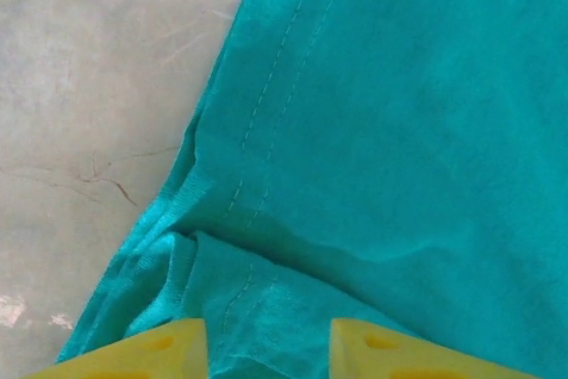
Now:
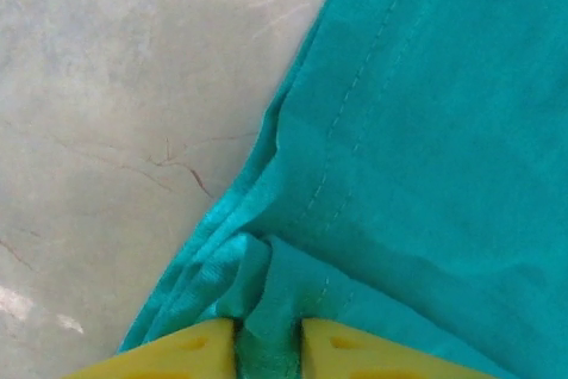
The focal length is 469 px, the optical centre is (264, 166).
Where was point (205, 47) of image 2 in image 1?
[119, 76]
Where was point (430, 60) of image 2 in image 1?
[323, 75]
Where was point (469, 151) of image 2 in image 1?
[367, 153]
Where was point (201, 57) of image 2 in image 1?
[117, 86]
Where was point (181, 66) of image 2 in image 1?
[99, 94]
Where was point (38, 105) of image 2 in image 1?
out of view
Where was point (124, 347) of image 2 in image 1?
[71, 342]
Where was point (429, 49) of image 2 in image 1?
[321, 66]
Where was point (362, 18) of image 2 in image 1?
[257, 43]
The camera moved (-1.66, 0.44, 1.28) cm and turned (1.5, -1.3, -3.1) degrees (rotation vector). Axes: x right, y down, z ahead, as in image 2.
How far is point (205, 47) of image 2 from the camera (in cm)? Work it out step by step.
Match in image 1: (119, 76)
Lens distortion: small
Corrected for the turn = (119, 76) rotated by (-1.5, 1.3, 3.1) degrees = (136, 82)
Parallax in x = 136 - 205 = -69 px
Pixels from centre = 136 - 264 = -128 px
Depth = (focal length * move right - pixels from centre * move ahead) / parallax = (469 * (-1.66) - (-128) * 1.28) / (-69) = (-778.54 - (-163.84)) / (-69) = -614.7 / (-69) = 8.9 cm
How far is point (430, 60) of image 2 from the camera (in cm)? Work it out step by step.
Match in image 1: (323, 75)
Lens distortion: small
Corrected for the turn = (323, 75) rotated by (-1.5, 1.3, 3.1) degrees = (338, 91)
Parallax in x = 338 - 430 = -92 px
Pixels from centre = 338 - 264 = 74 px
Depth = (focal length * move right - pixels from centre * move ahead) / parallax = (469 * (-1.66) - 74 * 1.28) / (-92) = (-778.54 - 94.72) / (-92) = -873.26 / (-92) = 9.5 cm
